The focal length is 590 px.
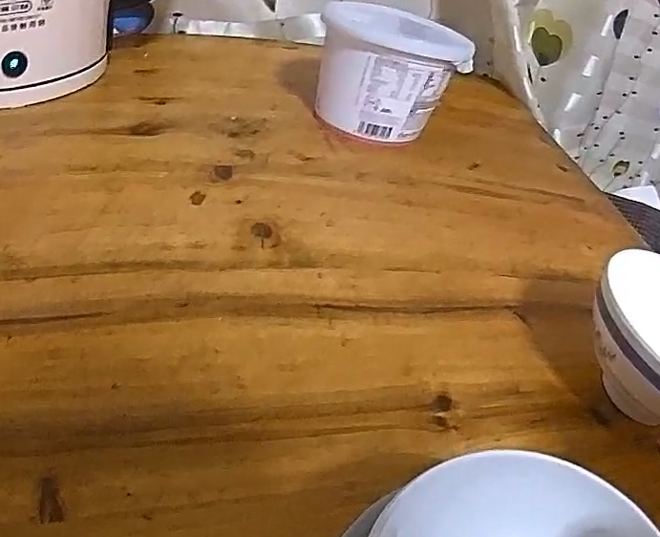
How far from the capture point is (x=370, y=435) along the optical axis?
0.786 ft

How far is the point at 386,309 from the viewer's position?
0.30 m

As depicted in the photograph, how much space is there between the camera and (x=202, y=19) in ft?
1.89

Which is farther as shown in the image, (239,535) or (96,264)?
(96,264)

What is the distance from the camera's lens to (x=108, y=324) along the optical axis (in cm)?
25.8

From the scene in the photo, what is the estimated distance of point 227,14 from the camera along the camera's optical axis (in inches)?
22.96

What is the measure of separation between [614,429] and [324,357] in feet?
0.52

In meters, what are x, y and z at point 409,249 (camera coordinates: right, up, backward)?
(0.047, 0.012, -0.351)

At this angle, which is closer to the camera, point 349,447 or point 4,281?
point 349,447

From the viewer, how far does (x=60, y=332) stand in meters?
0.25

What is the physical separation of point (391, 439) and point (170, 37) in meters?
0.49

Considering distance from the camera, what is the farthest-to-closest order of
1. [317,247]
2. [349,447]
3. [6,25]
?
[6,25] > [317,247] > [349,447]

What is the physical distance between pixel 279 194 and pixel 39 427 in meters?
0.21

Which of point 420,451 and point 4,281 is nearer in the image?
point 420,451

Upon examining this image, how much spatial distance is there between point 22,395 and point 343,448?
0.14 metres

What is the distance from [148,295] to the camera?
10.88 inches

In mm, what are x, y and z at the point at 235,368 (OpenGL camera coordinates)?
(-42, -42, -252)

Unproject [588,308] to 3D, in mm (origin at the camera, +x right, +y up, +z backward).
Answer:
(165, -21, -351)

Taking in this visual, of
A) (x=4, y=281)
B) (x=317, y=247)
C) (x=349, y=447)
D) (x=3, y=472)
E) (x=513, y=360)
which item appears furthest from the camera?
(x=317, y=247)

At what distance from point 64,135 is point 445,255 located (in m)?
0.27

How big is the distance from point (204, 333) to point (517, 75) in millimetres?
513

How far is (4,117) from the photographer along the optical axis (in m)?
0.39

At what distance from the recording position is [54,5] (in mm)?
375
